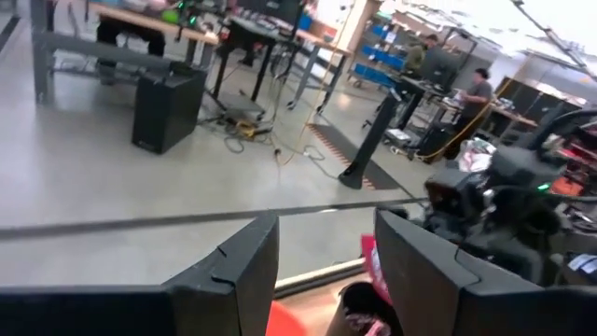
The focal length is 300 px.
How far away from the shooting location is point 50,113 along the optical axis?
2.259 metres

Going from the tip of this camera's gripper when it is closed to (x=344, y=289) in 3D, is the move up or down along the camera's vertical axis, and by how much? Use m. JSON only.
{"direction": "down", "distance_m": 0.196}

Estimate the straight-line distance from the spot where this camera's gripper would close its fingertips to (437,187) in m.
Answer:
0.262

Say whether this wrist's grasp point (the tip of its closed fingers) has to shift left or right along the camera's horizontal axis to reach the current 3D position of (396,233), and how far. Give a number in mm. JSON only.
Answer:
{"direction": "right", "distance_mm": 17}

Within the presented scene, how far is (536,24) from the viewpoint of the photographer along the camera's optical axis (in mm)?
4333

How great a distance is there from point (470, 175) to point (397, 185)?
11.146ft

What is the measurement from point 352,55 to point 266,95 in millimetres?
1854

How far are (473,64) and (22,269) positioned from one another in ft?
18.792

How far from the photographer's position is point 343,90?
610.5 centimetres

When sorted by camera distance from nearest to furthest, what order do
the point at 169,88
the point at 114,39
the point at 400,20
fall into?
the point at 169,88, the point at 114,39, the point at 400,20

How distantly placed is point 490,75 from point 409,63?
1.151m

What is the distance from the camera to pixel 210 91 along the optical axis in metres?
3.446

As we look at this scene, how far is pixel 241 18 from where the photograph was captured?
122.39 inches

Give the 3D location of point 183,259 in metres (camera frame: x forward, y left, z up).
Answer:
(1.610, 0.630, -0.476)

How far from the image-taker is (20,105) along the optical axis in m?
2.203

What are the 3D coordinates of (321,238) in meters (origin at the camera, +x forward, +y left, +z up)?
(2.206, -0.147, -0.493)

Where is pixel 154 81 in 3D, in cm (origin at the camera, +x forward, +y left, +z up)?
(203.2, 99.3, 60.3)

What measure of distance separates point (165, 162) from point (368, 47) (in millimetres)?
3995

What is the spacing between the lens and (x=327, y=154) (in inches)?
140.33

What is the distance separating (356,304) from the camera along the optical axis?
59.9 centimetres

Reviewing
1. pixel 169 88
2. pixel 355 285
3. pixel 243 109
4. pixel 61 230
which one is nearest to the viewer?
pixel 355 285

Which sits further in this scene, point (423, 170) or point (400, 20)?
point (400, 20)

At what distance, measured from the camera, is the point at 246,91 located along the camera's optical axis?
13.192 feet

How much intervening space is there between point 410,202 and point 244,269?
11.550 feet

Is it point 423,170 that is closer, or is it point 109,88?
point 109,88

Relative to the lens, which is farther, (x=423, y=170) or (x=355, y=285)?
(x=423, y=170)

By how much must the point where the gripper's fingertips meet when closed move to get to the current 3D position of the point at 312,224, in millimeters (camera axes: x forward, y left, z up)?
(2205, -80, -390)
